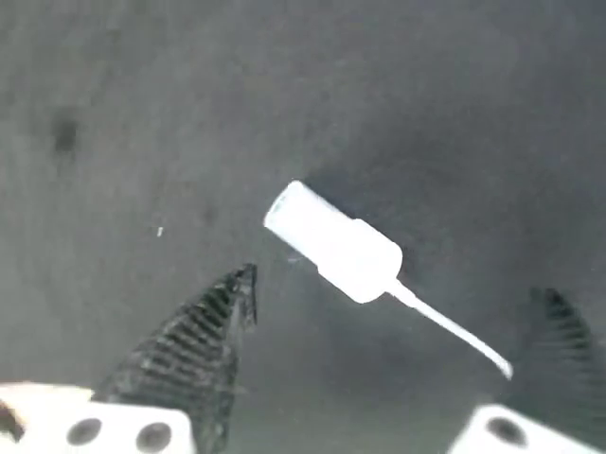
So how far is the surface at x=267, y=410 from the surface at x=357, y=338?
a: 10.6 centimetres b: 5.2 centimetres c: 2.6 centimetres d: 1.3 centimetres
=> b
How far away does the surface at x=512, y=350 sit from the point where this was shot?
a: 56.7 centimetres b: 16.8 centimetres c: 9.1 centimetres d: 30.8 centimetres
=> b
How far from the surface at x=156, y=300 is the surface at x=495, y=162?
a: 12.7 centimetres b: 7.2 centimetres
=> a
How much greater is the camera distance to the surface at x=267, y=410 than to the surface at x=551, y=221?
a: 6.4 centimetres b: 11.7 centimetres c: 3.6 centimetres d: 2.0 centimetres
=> c
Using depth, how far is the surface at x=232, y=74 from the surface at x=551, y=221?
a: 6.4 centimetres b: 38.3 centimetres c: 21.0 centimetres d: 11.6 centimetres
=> d
